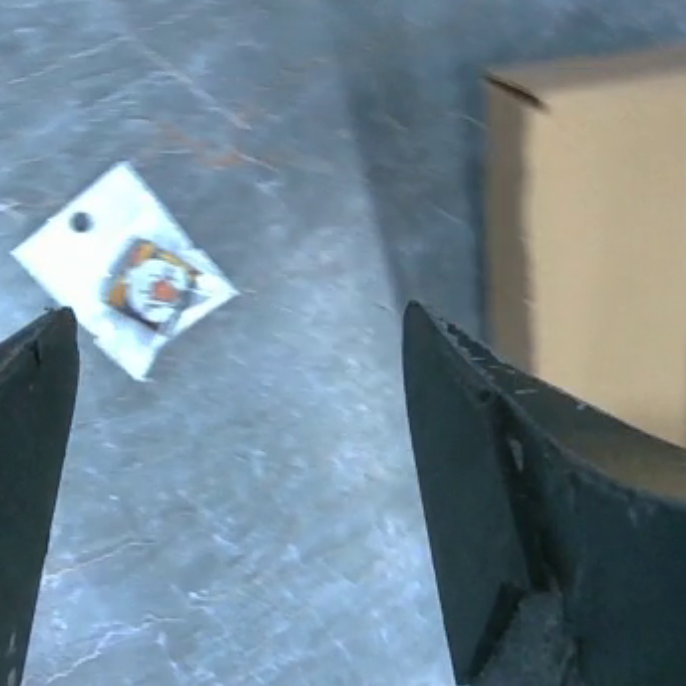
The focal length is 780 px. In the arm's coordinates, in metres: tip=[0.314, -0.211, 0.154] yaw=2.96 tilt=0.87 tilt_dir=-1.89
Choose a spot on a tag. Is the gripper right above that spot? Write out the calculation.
Tag: pixel (126, 295)
Going straight down, the gripper lands at: (179, 278)
Gap right in the image ~ -0.020 m
Gap up in the image ~ -0.006 m
Image right, in the arm's axes = (cos(yaw), sin(yaw)) = (cos(2.96), sin(2.96)) = (-0.984, 0.181)
Image up, in the arm's axes = (-sin(yaw), cos(yaw)) = (-0.181, -0.984)
Move = gap right * image right + gap up * image up = -0.020 * (-0.984, 0.181) + (-0.006) * (-0.181, -0.984) = (0.021, 0.002) m
Target = tip + move = (0.314, -0.211) + (0.021, 0.002) = (0.335, -0.209) m
Length of the move = sqrt(0.021**2 + 0.002**2) = 0.021 m
Lined up (within 0.02 m)? 0.021 >= 0.02, so no
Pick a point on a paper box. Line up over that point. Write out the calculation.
Paper box: pixel (675, 275)
Going straight down, the gripper lands at: (179, 278)
Gap right in the image ~ 0.176 m
Gap up in the image ~ 0.001 m
Image right, in the arm's axes = (cos(yaw), sin(yaw)) = (cos(2.96), sin(2.96)) = (-0.984, 0.181)
Image up, in the arm's axes = (-sin(yaw), cos(yaw)) = (-0.181, -0.984)
Move = gap right * image right + gap up * image up = 0.176 * (-0.984, 0.181) + 0.001 * (-0.181, -0.984) = (-0.173, 0.031) m
Target = tip + move = (0.314, -0.211) + (-0.173, 0.031) = (0.141, -0.180) m
Length of the move = sqrt((-0.173)**2 + 0.031**2) = 0.176 m
Lined up already (within 0.02 m)? 0.176 >= 0.02, so no
